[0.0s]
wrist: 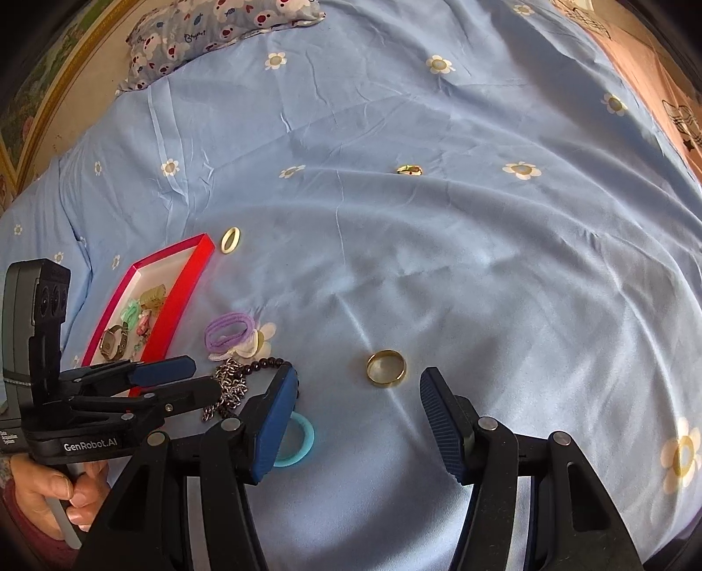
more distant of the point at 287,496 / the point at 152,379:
point at 152,379
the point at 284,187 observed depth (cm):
36.1
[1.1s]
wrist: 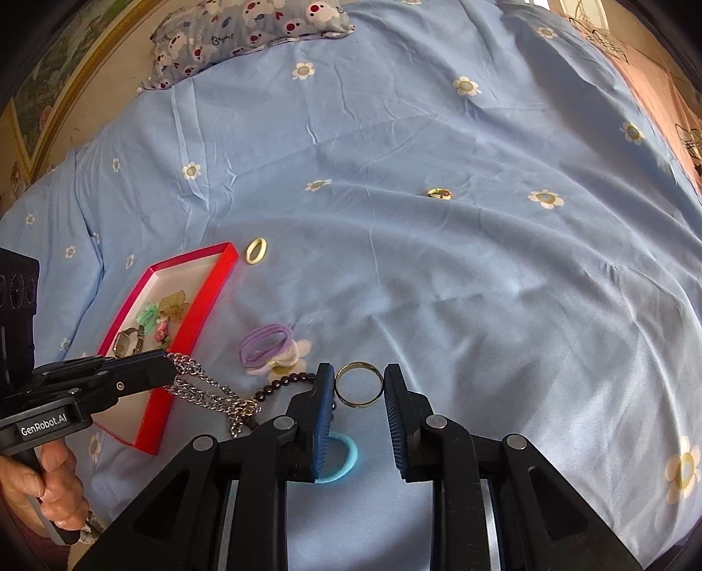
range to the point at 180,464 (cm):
5.4
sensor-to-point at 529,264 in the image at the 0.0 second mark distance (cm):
16.4
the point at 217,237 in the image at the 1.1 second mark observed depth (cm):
41.1
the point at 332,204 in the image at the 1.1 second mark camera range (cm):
34.6
